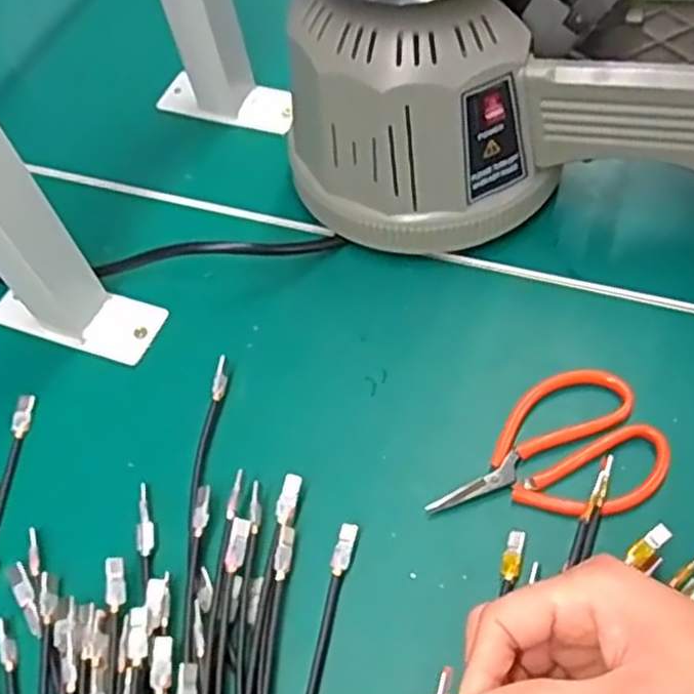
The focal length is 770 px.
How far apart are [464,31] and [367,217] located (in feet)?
0.360

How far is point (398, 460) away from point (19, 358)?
22.2 cm

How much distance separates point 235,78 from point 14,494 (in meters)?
0.294

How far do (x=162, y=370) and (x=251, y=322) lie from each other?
0.055 metres

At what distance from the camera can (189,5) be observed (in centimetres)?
48.0

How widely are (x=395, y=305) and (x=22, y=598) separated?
238 millimetres

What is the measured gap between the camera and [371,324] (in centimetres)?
43.0

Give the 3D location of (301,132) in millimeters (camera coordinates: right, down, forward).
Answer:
(-23, -117, 443)

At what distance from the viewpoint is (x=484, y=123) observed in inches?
15.26

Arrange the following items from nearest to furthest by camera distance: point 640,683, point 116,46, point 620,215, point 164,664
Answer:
point 640,683 → point 164,664 → point 620,215 → point 116,46

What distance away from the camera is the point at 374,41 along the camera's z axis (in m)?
0.373

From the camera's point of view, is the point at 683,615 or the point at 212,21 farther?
the point at 212,21

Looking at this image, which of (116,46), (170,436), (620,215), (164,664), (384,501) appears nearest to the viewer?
(164,664)

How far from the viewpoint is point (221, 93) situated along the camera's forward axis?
52.6 cm

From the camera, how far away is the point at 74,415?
1.382 ft

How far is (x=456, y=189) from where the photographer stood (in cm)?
41.2

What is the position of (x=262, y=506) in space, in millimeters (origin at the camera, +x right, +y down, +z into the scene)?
(-39, 76, 363)

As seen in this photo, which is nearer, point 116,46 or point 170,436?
point 170,436

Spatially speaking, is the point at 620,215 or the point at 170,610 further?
the point at 620,215

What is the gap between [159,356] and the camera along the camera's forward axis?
0.435 meters

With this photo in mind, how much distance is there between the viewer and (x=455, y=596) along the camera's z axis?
0.336 metres

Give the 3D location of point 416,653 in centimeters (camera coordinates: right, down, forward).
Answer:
(3.1, 13.6, 32.8)

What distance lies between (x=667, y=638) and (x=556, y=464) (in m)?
0.138
